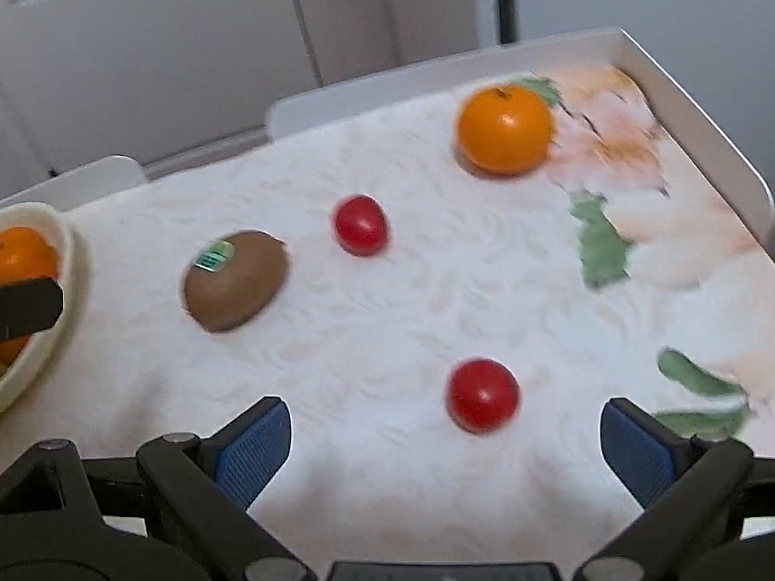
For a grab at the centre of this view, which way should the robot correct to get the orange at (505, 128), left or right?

Right.

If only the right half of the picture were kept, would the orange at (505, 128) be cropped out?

No.

